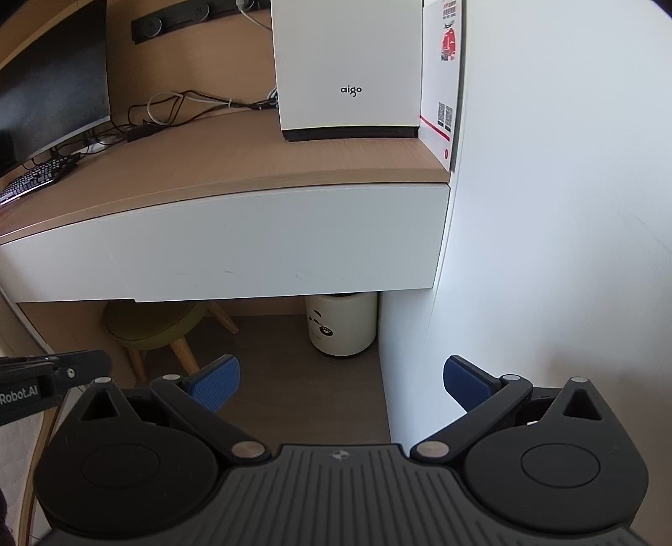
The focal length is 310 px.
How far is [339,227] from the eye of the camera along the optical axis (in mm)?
371

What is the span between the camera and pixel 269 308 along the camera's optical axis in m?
1.218

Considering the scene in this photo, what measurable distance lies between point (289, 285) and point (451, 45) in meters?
0.366

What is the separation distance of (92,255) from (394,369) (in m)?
0.741

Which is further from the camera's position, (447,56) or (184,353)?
(184,353)

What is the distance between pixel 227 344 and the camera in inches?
45.22

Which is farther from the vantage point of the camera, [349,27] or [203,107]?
[203,107]

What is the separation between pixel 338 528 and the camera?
3.6 centimetres

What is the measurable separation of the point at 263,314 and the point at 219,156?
0.892 metres

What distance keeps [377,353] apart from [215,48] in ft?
3.699

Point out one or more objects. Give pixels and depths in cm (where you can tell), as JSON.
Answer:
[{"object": "white wall", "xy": [546, 210], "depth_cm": 16.8}, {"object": "monitor", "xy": [50, 80]}]

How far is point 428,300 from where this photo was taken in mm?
470

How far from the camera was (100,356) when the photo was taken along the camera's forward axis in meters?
0.140

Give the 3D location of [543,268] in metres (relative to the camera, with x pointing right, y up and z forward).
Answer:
(0.136, 0.008, 0.178)

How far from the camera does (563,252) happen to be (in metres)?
0.155

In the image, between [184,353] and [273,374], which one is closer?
[184,353]

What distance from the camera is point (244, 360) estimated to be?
109.9 centimetres

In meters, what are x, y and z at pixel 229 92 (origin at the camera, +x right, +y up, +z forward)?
(-0.311, 0.526, 0.718)
